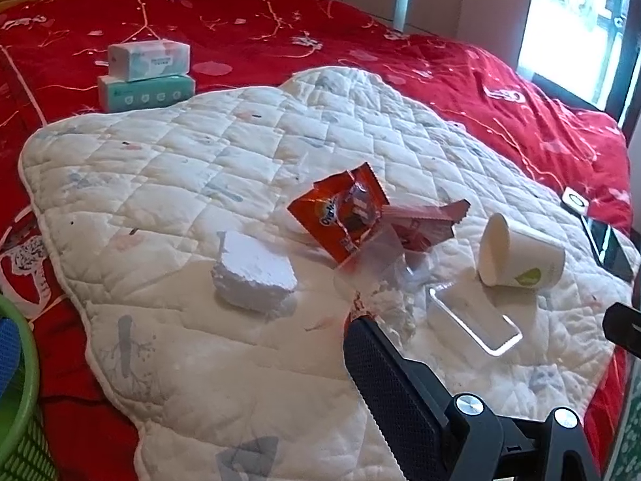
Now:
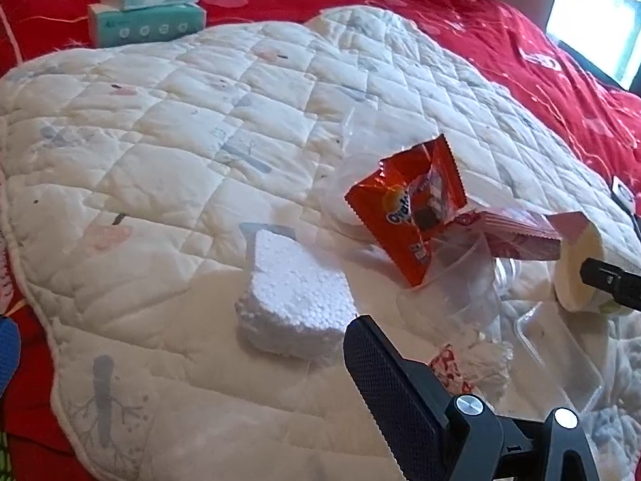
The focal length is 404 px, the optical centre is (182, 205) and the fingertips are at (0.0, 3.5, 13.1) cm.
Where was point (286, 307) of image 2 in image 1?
[244, 271]
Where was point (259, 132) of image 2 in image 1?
[234, 174]
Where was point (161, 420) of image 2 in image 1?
[164, 349]
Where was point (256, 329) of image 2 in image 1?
[225, 285]
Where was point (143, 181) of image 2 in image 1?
[148, 206]
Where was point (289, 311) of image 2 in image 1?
[246, 273]
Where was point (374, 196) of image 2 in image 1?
[308, 206]
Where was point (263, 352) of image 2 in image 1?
[232, 305]
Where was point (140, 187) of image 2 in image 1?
[146, 210]
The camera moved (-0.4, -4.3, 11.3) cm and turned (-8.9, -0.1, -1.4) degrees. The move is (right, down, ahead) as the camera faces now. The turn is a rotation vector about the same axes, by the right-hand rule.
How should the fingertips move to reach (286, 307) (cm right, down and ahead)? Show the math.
In image 1: (244, 271)
Lens distortion: small
With the camera's turn undone = (244, 271) rotated by (8.9, 0.1, 1.4) degrees = (243, 209)
Shift in y = 209 − 307 = -98 px
Pixels from centre = 209 − 205 = 4 px
Depth = (focal length × move down − pixels from centre × move ahead) / shift = (404 × (-4.3) − 4 × 11.3) / (-98) = (-1737.2 − 45.2) / (-98) = -1782.4 / (-98) = 18.2 cm
Right of the camera ≈ 5.0 cm
Down from the camera ≈ 4.9 cm
From the fingertips = (right, down, depth) − fingertips = (5.0, 4.9, 18.2) − (0.0, 3.5, 13.1) = (5.0, 1.4, 5.1) cm
Is that point where the fingertips would close? no
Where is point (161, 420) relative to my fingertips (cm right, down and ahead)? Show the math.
In image 1: (164, 349)
Lens distortion: too large to triangulate
Depth ≈ 17.1 cm
Right of the camera ≈ -1.0 cm
Down from the camera ≈ 10.2 cm
From the fingertips = (right, down, depth) − fingertips = (-1.0, 10.2, 17.1) − (0.0, 3.5, 13.1) = (-1.0, 6.7, 4.0) cm
Is that point where the fingertips would close? no
